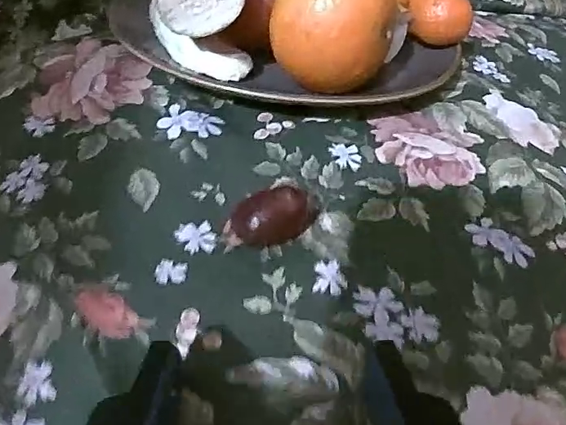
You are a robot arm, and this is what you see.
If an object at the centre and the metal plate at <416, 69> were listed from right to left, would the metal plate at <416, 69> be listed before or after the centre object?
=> before
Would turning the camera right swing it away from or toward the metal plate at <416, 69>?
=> toward
